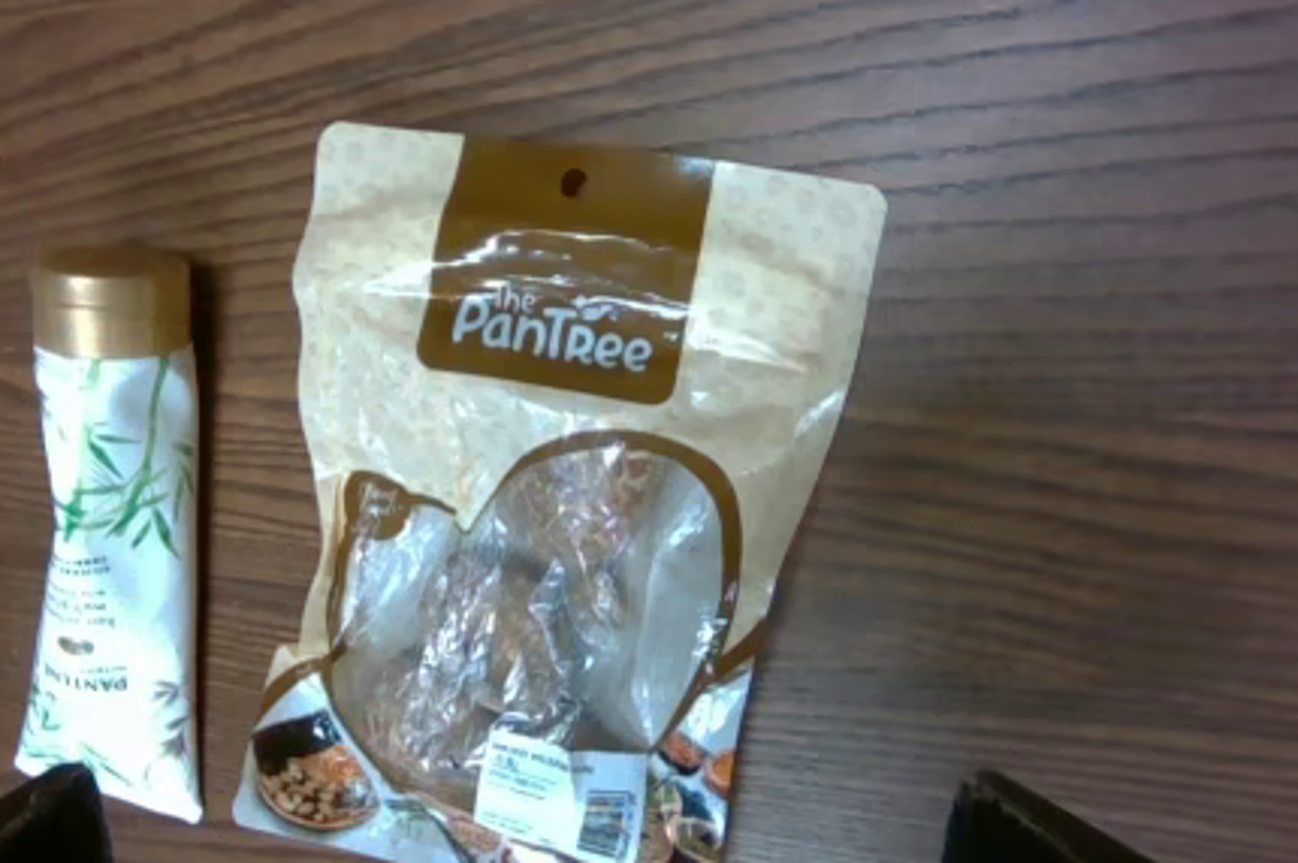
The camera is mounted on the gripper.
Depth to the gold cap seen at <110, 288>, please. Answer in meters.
0.292m.

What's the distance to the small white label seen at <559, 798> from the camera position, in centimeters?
28.4cm.

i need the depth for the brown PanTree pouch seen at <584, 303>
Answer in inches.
10.2in.

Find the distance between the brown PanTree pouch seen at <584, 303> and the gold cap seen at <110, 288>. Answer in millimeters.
143mm.

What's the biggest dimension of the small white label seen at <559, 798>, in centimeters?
4.9cm.

